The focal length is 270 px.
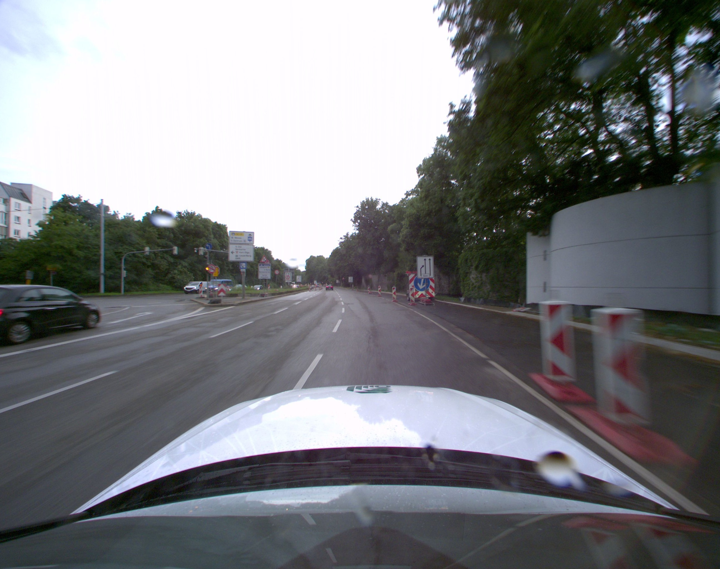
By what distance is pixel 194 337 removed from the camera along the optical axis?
295 inches

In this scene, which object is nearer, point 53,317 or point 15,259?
point 53,317

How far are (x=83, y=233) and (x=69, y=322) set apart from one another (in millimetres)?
40908

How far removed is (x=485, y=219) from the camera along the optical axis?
1568cm

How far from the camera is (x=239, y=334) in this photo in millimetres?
8018

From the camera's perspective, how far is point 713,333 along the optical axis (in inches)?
248

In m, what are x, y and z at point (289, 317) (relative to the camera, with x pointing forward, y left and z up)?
(11.87, 3.34, -1.53)

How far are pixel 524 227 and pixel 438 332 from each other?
7.66 meters

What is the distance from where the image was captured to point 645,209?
8.32 m

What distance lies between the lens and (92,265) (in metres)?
34.2

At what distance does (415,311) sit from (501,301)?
8.82 meters

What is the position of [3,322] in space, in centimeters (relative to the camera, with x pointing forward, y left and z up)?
(632, 848, -93)

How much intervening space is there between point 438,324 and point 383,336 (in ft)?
9.79

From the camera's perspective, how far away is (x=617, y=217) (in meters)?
8.80

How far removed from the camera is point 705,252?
769cm

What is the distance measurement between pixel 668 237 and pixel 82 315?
18091mm

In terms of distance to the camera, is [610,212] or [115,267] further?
[115,267]

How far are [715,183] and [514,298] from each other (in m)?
13.1

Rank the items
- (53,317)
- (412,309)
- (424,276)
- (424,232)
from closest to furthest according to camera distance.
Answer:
(53,317) → (412,309) → (424,276) → (424,232)

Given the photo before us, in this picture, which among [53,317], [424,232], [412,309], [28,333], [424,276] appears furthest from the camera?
[424,232]

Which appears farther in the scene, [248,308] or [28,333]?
[248,308]

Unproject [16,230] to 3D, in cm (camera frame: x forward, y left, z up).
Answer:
(5358, 6935, 1026)

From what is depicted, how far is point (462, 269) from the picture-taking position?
2285cm
